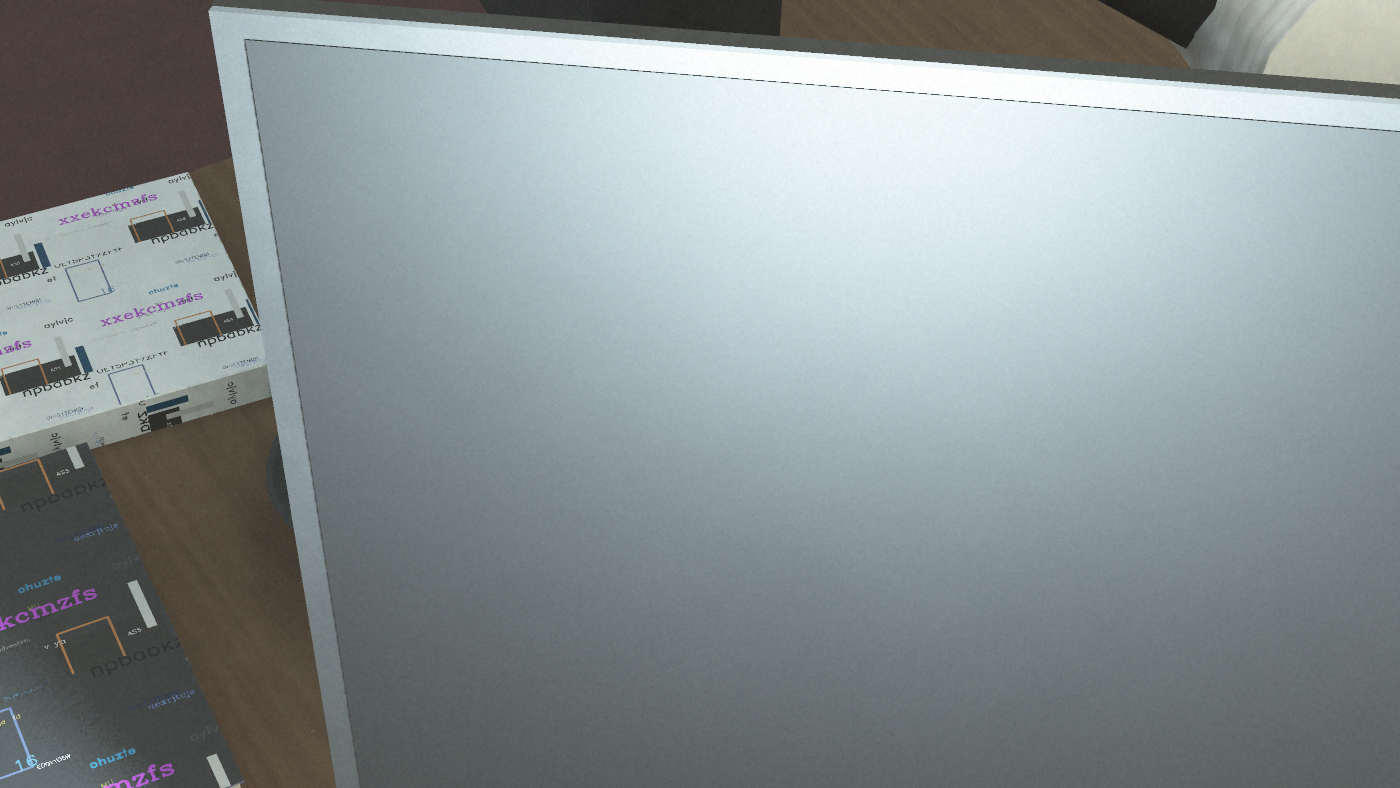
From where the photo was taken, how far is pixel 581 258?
73.3 centimetres

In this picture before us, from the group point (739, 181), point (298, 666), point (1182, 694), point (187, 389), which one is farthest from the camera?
point (187, 389)

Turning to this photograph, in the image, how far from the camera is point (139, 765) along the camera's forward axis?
1.096m

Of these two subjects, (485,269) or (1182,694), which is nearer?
(485,269)

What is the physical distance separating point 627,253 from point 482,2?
2.157 ft

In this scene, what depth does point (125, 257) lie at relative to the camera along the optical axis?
134.9cm

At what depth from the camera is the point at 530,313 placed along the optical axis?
29.53 inches

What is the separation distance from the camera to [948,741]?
2.782ft

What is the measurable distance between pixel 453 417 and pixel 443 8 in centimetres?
185.5

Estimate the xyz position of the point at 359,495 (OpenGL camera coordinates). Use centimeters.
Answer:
(-10.3, -3.1, -81.1)

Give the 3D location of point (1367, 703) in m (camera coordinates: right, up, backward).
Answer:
(0.201, -0.093, -0.807)

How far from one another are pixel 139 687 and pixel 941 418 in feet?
1.625

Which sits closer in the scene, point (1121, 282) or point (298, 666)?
point (1121, 282)

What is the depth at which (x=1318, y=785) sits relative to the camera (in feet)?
2.743

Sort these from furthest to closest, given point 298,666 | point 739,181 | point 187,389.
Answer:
point 187,389 → point 298,666 → point 739,181

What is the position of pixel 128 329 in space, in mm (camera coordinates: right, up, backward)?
(-280, 32, -1309)

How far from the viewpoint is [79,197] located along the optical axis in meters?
2.382

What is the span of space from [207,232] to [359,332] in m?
0.621

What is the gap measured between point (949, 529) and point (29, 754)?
48.4 centimetres

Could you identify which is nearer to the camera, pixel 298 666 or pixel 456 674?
pixel 456 674

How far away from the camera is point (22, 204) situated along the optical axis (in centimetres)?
237.6

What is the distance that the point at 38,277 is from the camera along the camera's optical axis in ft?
4.391

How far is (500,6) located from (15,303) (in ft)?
0.930
